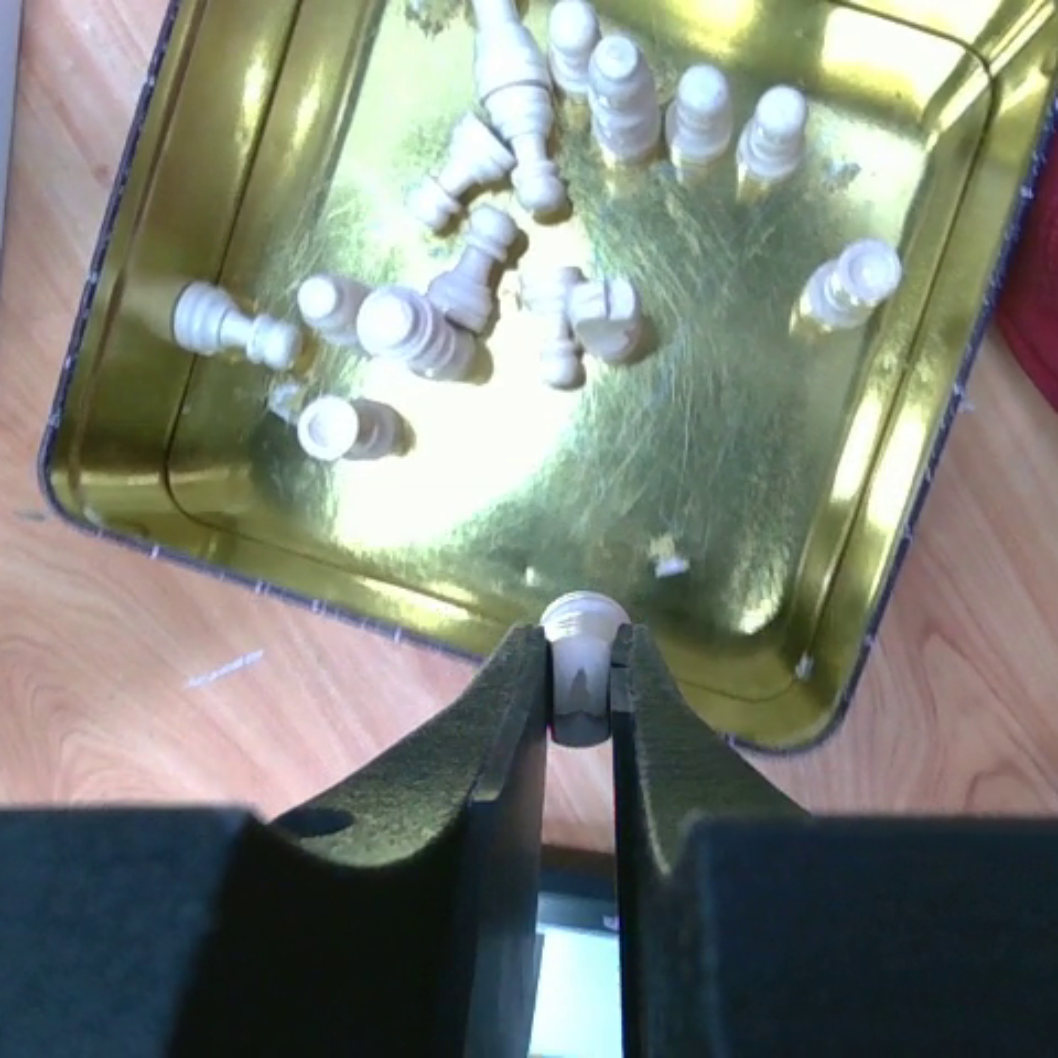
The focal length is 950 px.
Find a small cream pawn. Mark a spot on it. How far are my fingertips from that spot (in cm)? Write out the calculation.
Where the fingertips would meet: at (583, 648), depth ~ 14.9 cm
Small cream pawn: at (477, 159), depth ~ 22.0 cm
Forward = object depth - fingertip depth = 22.0 - 14.9 = 7.1 cm
Right of the fingertips ~ -2.8 cm
Down from the fingertips ~ -10.4 cm
Total distance = sqrt(forward**2 + right**2 + down**2) = sqrt(7.1**2 + (-2.8)**2 + (-10.4)**2) = 12.9 cm
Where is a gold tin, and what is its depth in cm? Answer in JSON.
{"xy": [737, 452], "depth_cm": 23.7}
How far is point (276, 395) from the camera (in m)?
0.24
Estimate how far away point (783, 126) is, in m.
0.21
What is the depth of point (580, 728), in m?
0.13
